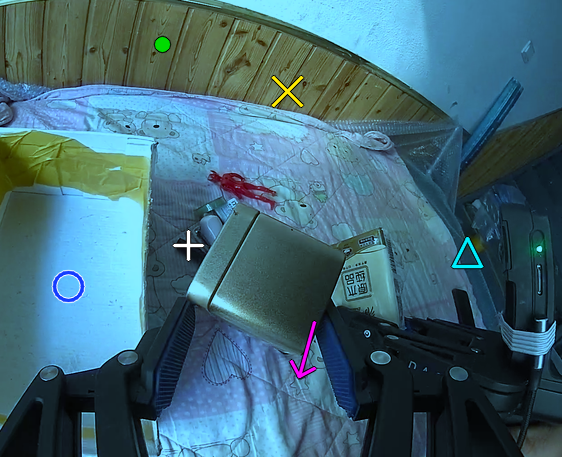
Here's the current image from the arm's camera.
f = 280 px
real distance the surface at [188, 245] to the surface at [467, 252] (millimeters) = 863
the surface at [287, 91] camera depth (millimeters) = 596
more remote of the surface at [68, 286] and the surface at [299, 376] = surface at [299, 376]
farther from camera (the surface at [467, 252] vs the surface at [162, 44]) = surface at [467, 252]
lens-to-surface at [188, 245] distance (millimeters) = 350
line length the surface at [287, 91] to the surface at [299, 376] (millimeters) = 575
